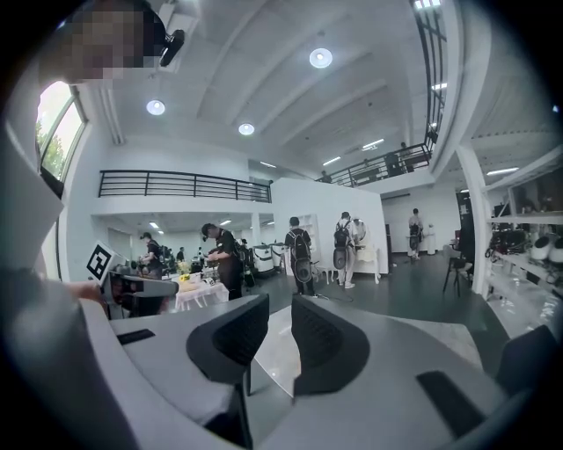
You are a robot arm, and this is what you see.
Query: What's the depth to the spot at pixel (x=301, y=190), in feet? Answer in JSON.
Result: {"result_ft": 14.2}
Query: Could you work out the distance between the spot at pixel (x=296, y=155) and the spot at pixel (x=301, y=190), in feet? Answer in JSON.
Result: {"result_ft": 13.0}
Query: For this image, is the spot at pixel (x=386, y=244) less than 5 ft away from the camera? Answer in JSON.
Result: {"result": false}
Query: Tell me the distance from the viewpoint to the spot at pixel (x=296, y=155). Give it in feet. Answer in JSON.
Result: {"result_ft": 23.0}
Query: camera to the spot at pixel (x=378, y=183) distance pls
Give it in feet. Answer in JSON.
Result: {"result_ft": 12.3}
